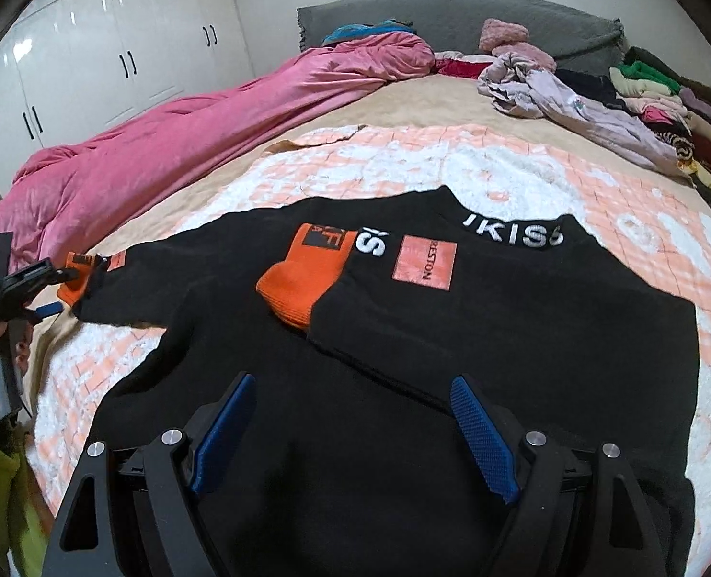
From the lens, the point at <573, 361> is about 13.9cm away.
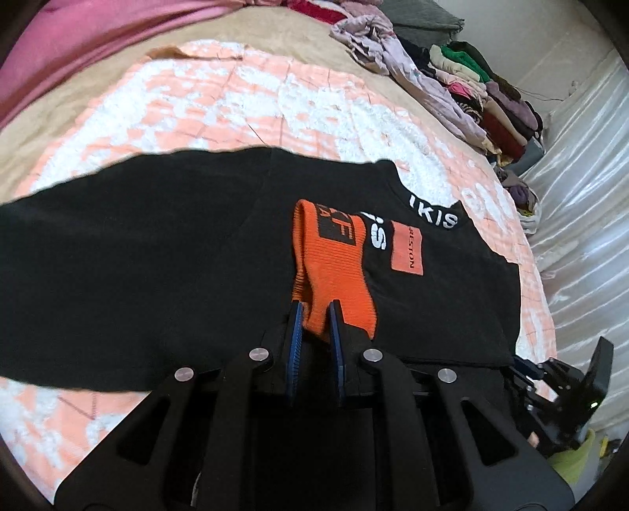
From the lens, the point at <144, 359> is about 8.6cm away.
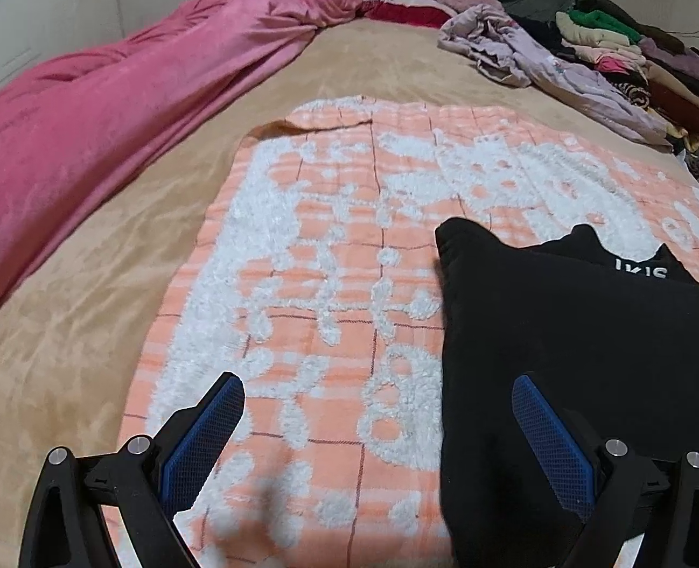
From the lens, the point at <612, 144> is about 45.5cm away.
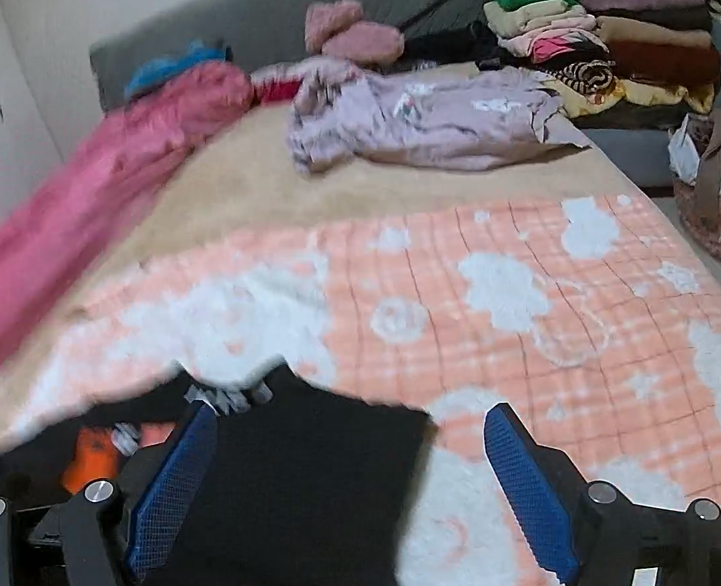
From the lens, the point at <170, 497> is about 7.8cm away.
